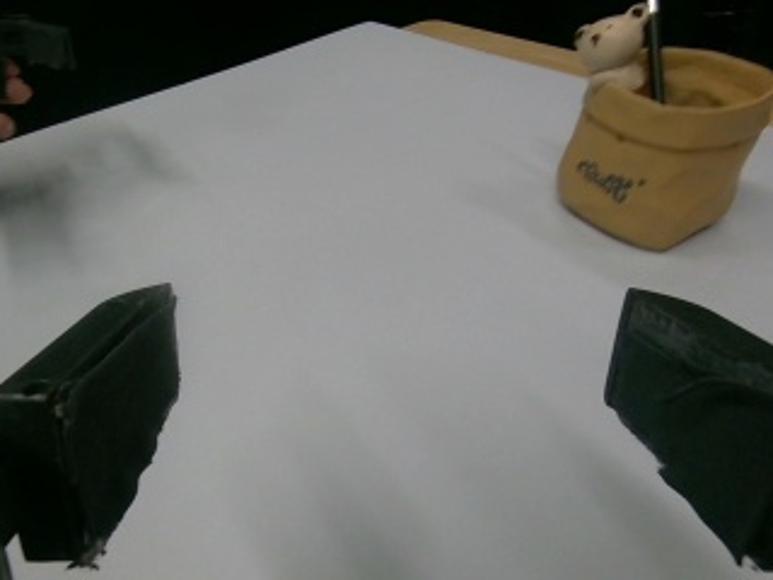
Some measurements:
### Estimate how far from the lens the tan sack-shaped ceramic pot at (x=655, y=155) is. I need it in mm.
239

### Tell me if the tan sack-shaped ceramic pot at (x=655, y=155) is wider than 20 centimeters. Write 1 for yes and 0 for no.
0

